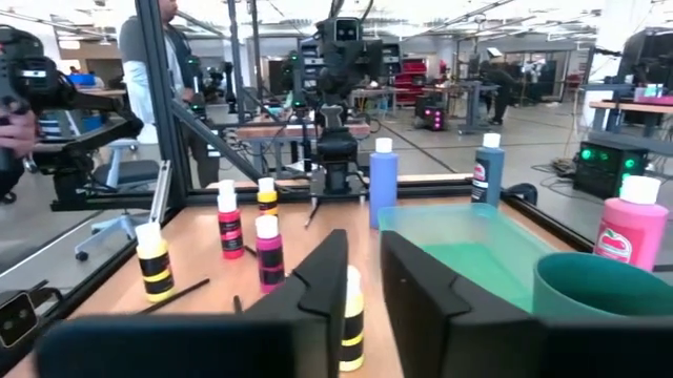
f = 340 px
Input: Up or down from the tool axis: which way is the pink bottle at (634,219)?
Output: down
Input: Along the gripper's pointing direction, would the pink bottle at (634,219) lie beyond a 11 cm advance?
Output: Yes
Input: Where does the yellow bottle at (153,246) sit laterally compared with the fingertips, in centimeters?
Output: left: 23.4
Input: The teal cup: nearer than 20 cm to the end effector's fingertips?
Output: No
